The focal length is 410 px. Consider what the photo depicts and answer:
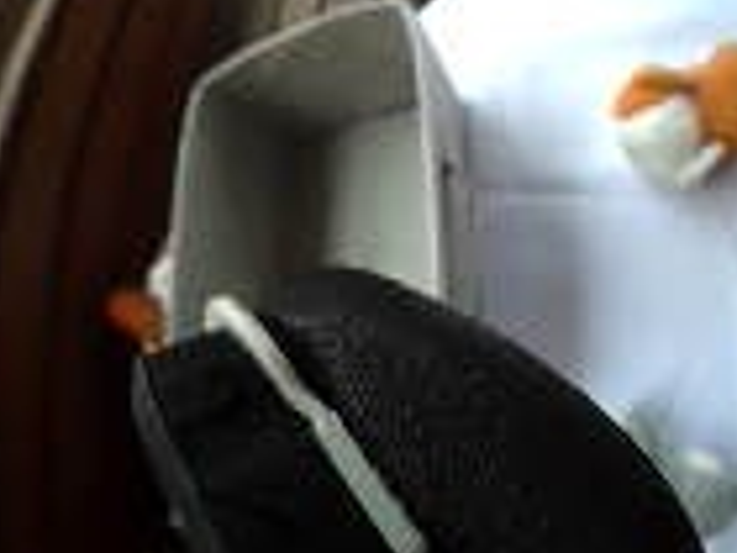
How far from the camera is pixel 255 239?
1.341 feet

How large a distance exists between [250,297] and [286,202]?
111mm

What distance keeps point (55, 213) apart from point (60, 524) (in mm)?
776

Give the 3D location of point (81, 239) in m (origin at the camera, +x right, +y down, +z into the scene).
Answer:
(-0.670, -0.068, 0.811)

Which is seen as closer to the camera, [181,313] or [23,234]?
[181,313]

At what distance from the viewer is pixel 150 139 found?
37.17 inches

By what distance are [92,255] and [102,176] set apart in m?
0.202

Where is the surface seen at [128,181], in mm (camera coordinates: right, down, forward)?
(-606, -231, 903)

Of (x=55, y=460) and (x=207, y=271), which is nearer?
(x=207, y=271)

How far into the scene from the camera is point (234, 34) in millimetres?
1030

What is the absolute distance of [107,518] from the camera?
0.858 metres

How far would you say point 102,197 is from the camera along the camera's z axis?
33.40 inches

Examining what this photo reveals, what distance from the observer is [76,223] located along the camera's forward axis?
0.799m

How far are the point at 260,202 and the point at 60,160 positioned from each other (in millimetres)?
713

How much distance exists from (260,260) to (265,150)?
0.391 feet

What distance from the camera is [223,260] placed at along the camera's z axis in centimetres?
38.2

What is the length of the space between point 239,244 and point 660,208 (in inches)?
15.31

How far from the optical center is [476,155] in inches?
14.59

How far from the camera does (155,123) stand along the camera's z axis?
0.952 metres

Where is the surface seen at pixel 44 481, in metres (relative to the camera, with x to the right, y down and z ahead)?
(-0.716, 0.526, 0.726)
